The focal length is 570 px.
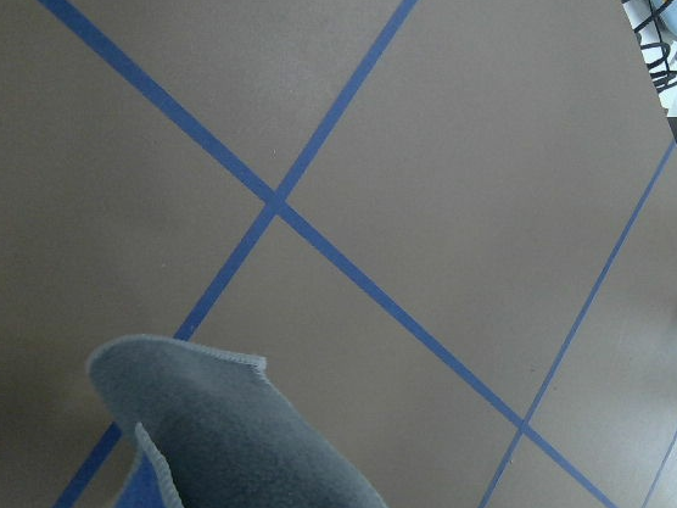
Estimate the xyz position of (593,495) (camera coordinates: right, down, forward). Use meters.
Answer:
(0.332, 0.314, 0.728)

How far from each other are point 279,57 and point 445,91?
15.2 centimetres

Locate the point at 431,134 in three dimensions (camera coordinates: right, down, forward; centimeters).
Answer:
(7.4, -9.4, 45.0)

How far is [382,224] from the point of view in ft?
1.426

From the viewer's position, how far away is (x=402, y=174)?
43.8 cm

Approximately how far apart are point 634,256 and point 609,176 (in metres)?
0.127

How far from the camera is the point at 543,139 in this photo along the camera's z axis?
1.770 ft

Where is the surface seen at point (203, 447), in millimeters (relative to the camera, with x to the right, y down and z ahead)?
(-52, 75, 218)

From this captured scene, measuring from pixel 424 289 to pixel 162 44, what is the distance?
273 mm

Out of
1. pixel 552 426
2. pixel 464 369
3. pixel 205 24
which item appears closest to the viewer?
pixel 205 24

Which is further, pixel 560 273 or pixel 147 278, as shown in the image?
pixel 560 273

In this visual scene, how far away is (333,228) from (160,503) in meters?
0.235

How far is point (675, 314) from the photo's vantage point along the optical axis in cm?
78.7

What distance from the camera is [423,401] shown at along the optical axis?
49.5cm

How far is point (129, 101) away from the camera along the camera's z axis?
0.310m

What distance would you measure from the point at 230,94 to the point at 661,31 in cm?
72.2

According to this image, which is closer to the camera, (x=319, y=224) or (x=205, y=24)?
(x=205, y=24)

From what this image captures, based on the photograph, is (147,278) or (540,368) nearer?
(147,278)

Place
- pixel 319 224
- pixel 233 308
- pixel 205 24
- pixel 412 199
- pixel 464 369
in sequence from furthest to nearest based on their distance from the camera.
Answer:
pixel 464 369
pixel 412 199
pixel 319 224
pixel 233 308
pixel 205 24

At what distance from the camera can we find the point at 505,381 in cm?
56.6

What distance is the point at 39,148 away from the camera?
0.287 m

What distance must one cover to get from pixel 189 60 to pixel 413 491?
1.317ft

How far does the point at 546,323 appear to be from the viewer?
1.943ft
